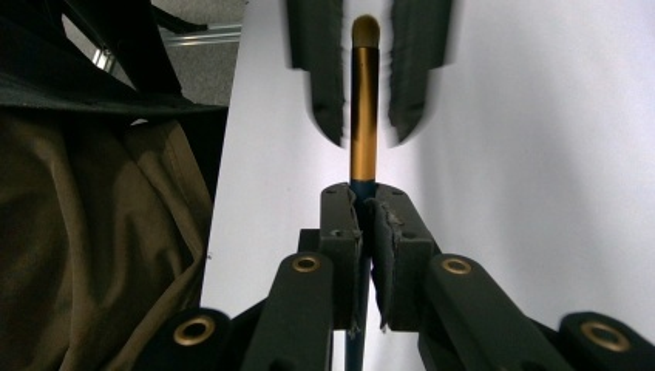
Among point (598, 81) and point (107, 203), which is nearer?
point (598, 81)

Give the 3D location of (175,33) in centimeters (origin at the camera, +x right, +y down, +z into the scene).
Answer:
(-52.5, -52.8, 115.6)

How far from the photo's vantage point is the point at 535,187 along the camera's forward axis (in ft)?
0.581

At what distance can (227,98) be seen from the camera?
1.034m

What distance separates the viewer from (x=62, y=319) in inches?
8.94

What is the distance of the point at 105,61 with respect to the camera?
1.079 metres

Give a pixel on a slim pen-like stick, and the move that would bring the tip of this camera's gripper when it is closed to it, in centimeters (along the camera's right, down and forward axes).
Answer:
(363, 108), offset (0.0, -2.5, -3.1)

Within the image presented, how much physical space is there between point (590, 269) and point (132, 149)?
35.6cm

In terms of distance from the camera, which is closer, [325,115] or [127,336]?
[325,115]

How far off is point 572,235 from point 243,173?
0.589 ft

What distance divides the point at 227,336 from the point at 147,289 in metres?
0.244

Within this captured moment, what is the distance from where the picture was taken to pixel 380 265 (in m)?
0.075

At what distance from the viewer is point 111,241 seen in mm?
249

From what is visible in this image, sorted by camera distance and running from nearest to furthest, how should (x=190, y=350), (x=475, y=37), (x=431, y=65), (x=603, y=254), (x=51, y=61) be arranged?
(x=190, y=350), (x=431, y=65), (x=603, y=254), (x=475, y=37), (x=51, y=61)

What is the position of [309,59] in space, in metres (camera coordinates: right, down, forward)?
(-0.004, -0.028, 0.074)

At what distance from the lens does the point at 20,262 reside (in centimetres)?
21.9

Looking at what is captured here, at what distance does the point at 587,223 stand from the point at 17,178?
1.166 feet

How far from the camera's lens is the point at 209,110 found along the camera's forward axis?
1.386ft
